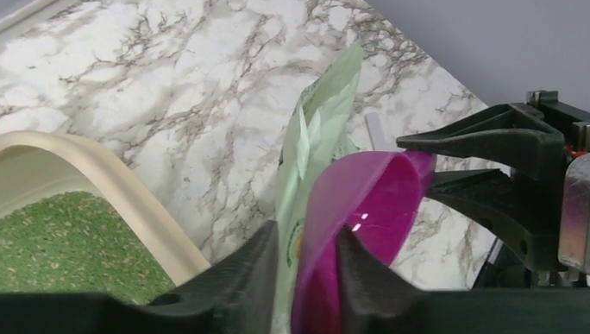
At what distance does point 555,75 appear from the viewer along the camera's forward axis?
0.587m

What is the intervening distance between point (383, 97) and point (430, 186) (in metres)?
0.398

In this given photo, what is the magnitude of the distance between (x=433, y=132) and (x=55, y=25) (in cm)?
52.7

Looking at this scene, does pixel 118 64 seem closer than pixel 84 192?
No

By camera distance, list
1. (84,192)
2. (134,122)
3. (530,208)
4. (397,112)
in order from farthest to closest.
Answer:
(397,112) > (134,122) > (84,192) > (530,208)

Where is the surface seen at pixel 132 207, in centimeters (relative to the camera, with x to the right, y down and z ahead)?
(-14.0, 3.5, 33.4)

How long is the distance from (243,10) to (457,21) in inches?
14.31

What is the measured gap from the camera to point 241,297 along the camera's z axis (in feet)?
0.249

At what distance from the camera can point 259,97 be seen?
0.567 metres

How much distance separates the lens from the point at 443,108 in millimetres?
643

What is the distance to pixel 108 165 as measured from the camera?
36.8 centimetres

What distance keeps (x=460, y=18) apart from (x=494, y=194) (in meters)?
0.518

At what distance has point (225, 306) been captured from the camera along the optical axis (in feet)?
0.217

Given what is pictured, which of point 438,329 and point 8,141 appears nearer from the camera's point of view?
point 438,329

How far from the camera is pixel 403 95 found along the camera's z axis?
63.1cm

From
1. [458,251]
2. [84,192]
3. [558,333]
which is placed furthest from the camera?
[458,251]

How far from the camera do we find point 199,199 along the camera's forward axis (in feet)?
1.622

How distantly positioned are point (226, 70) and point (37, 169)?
0.894 ft

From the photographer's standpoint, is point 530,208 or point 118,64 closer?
point 530,208

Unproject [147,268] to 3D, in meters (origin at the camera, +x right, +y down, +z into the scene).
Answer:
(-0.172, 0.120, 0.448)

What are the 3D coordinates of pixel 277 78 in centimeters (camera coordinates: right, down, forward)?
(-2.6, -13.5, 58.4)

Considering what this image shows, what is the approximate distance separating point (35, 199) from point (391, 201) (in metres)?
0.434

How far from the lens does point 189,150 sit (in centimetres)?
51.4
